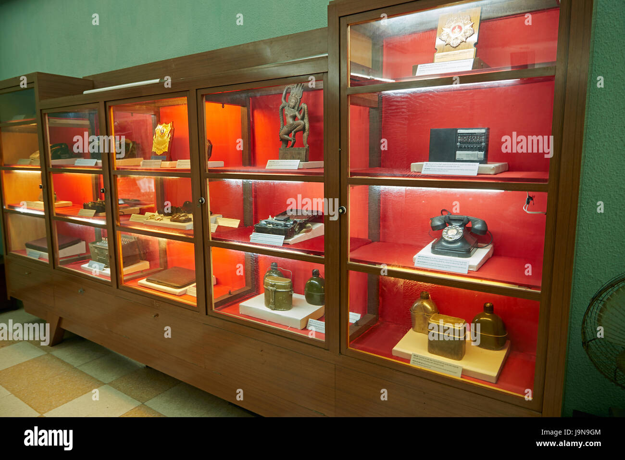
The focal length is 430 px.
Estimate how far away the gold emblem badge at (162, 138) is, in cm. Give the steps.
Edge pixels: (166, 123), (158, 155)
True span ≈ 23.1 cm
Span in pixels = √((166 − 158)² + (155 − 123)²) = 33 px
Depth = focal length × true span ÷ span in pixels = 430 × 23.1 ÷ 33 = 301.0 cm
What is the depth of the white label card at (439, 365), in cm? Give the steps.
Edge pixels: (410, 358), (462, 372)
True span ≈ 23.3 cm
Span in pixels = √((462 − 410)² + (372 − 358)²) = 54 px
Depth = focal length × true span ÷ span in pixels = 430 × 23.3 ÷ 54 = 185.5 cm
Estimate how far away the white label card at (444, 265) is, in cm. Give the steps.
Edge pixels: (413, 259), (468, 267)
True span ≈ 23.7 cm
Span in pixels = √((468 − 413)² + (267 − 259)²) = 56 px
Depth = focal length × true span ÷ span in pixels = 430 × 23.7 ÷ 56 = 182.0 cm
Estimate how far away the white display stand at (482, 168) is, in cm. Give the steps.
Edge pixels: (410, 168), (508, 168)
True span ≈ 39.2 cm
Span in pixels = 508 − 410 = 98 px
Depth = focal length × true span ÷ span in pixels = 430 × 39.2 ÷ 98 = 172.0 cm
